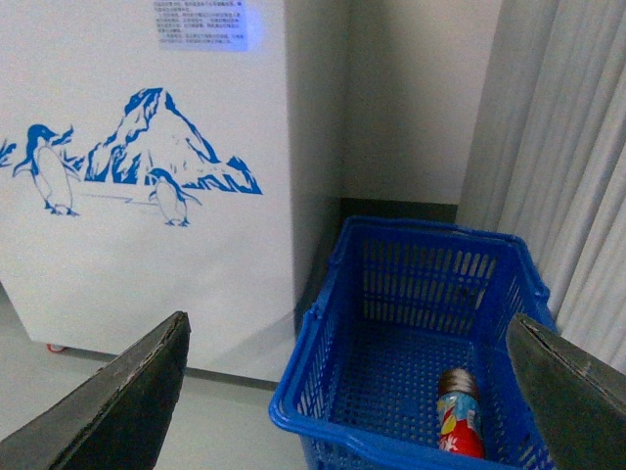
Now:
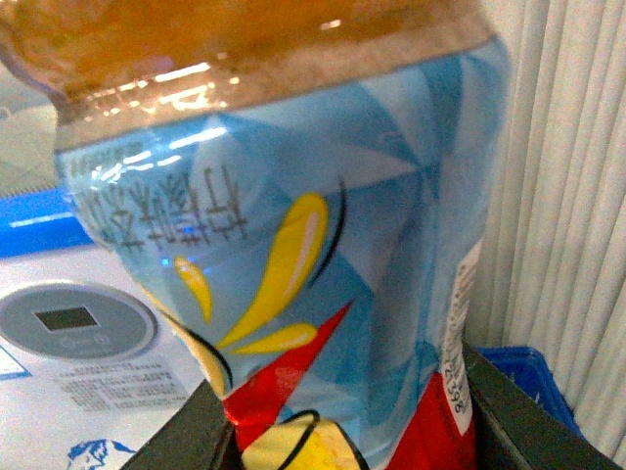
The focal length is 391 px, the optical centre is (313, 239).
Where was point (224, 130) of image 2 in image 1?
out of view
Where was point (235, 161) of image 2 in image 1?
out of view
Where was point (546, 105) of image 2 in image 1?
out of view
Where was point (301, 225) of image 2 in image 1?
out of view
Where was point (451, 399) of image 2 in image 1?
moved
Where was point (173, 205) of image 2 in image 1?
out of view
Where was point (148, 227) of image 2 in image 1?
out of view
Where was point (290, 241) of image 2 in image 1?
out of view
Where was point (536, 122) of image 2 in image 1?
out of view
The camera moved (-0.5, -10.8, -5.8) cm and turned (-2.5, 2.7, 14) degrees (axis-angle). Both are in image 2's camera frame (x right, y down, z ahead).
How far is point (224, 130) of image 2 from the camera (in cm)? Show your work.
Match in image 1: out of view, so can't triangulate
Depth ≈ 5.1 cm
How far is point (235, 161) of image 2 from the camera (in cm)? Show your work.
Match in image 1: out of view, so can't triangulate
Depth ≈ 5.1 cm
